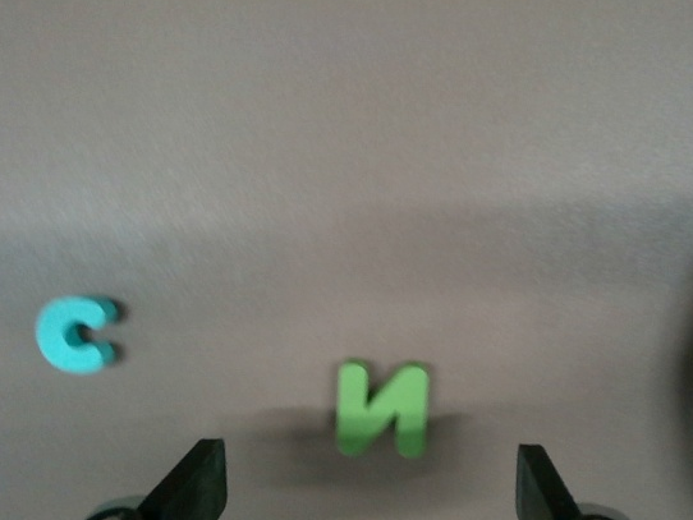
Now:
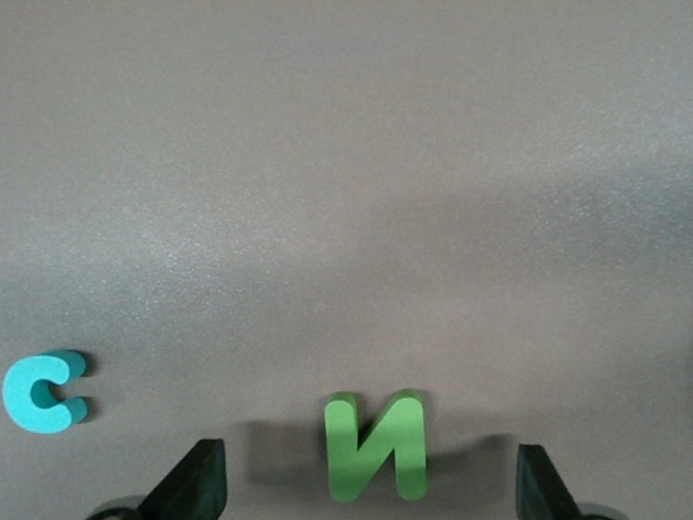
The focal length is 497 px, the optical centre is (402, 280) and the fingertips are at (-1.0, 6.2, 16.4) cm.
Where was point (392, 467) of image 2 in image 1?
[394, 429]
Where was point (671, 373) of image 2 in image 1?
[638, 367]
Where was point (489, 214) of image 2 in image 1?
[501, 214]
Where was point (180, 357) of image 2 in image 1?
[208, 313]
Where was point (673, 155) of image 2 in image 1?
[661, 181]
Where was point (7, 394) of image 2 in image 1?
[40, 330]
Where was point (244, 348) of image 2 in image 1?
[269, 310]
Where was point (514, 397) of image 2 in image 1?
[504, 376]
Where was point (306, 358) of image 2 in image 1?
[324, 324]
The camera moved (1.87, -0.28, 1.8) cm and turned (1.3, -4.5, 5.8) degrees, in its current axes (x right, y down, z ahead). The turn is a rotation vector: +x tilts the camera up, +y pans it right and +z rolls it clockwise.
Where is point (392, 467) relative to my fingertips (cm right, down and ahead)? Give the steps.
In image 1: (394, 429)
Lens distortion: small
Without the rotation = (394, 429) rotated by (-1.3, 4.5, -5.8) degrees = (449, 440)
Shift in x = 449 - 392 = 57 px
Pixels from centre = 449 - 402 = 47 px
Depth = (focal length × move right - pixels from centre × move ahead) / shift = (497 × 1.87 - 47 × 1.8) / 57 = (929.39 - 84.6) / 57 = 844.79 / 57 = 14.8 cm
Right of the camera = (x - centre x) × depth / focal length = (392 - 402) × 14.8 / 497 = -0.3 cm
Down from the camera = (y - centre y) × depth / focal length = (467 - 280) × 14.8 / 497 = 5.6 cm
From the fingertips = (right, down, depth) - fingertips = (-0.3, 5.6, 14.8) - (-1.0, 6.2, 16.4) = (0.7, -0.6, -1.6) cm
Would closing now pinch that exact spot? yes
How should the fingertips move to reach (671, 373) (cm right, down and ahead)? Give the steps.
In image 1: (638, 367)
Lens distortion: small
Without the rotation = (638, 367) rotated by (-1.3, 4.5, -5.8) degrees = (697, 355)
Shift in x = 697 - 671 = 26 px
Pixels from centre = 697 - 402 = 295 px
Depth = (focal length × move right - pixels from centre × move ahead) / shift = (497 × 1.87 - 295 × 1.8) / 26 = (929.39 - 531) / 26 = 398.39 / 26 = 15.3 cm
Right of the camera = (x - centre x) × depth / focal length = (671 - 402) × 15.3 / 497 = 8.3 cm
Down from the camera = (y - centre y) × depth / focal length = (373 - 280) × 15.3 / 497 = 2.9 cm
From the fingertips = (right, down, depth) - fingertips = (8.3, 2.9, 15.3) - (-1.0, 6.2, 16.4) = (9.3, -3.3, -1.1) cm
Would closing now pinch that exact spot? no
